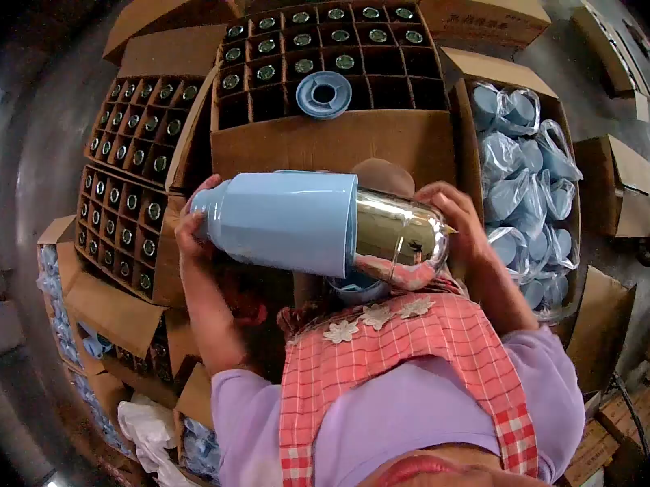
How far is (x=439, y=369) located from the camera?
0.20 metres

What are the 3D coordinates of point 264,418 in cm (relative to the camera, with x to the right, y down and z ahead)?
(-6.3, 18.0, 20.9)

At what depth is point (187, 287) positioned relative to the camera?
13.76 inches

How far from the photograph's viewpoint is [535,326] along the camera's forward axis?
257mm

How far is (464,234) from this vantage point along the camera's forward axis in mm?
275

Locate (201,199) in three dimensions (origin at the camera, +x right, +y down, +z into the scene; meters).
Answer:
(-0.176, -0.063, 0.325)

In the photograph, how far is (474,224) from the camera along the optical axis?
28.4 centimetres

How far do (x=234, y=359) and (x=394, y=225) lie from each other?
0.30 metres

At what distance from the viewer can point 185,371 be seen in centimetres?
70.5

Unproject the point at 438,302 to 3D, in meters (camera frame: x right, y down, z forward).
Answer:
(0.133, 0.069, 0.270)

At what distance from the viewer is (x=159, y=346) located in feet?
2.23

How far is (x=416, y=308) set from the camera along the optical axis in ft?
0.89

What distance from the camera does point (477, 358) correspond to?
0.612 ft

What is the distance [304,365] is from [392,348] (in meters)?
0.10
